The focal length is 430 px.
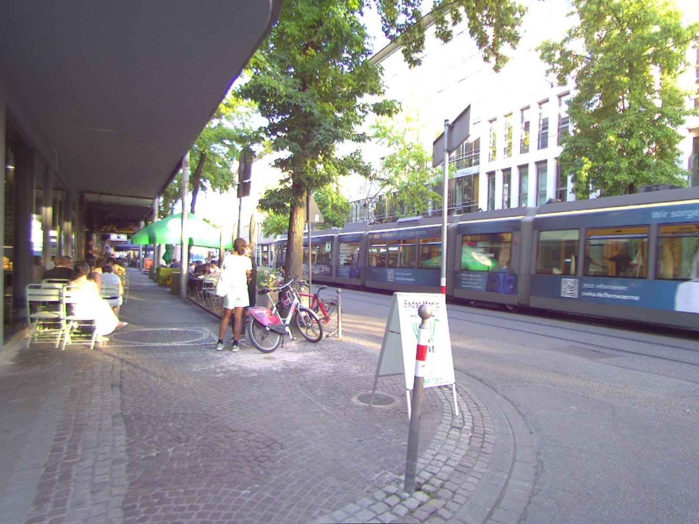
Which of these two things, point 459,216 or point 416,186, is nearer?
point 459,216

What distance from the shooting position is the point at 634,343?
809cm

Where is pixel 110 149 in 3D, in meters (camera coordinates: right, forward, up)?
(-5.17, 9.65, 2.35)

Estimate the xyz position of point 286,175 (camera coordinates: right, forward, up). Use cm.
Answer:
(-125, 864, 166)

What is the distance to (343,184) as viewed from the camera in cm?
4313

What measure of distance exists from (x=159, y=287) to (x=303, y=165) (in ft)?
38.9

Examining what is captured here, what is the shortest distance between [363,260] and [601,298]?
12.5 m

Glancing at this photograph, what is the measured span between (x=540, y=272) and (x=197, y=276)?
1089 centimetres

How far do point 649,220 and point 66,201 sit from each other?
15537 millimetres

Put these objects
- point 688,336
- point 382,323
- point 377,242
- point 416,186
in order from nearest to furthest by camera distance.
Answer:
point 382,323
point 688,336
point 377,242
point 416,186

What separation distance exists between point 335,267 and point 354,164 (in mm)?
16216

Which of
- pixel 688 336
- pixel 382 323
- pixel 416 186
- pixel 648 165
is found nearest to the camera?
pixel 382 323

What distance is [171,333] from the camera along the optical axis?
7.61m

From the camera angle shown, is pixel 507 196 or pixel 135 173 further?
pixel 507 196

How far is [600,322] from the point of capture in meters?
10.8

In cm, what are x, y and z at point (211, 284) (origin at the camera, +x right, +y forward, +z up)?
(-205, 657, -32)

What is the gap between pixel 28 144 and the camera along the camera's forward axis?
7135 mm

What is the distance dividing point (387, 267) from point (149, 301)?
10285 mm

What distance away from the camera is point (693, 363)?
642 cm

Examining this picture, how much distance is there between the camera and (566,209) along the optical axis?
11.8 metres

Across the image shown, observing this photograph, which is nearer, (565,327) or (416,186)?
(565,327)

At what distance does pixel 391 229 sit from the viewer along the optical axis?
1961cm

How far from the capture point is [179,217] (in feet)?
50.1
